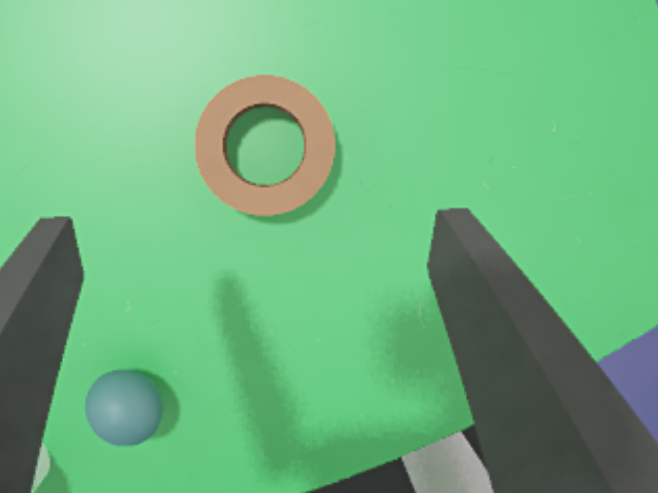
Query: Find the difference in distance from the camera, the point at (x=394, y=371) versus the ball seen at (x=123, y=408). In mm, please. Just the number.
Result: 41
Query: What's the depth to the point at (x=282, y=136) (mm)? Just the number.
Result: 234
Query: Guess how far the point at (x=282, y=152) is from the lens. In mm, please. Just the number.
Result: 235
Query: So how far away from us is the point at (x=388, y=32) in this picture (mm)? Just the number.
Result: 231
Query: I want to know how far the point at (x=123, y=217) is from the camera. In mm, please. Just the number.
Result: 233
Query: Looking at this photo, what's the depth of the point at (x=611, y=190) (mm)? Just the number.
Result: 251
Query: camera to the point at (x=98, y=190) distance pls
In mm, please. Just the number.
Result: 230
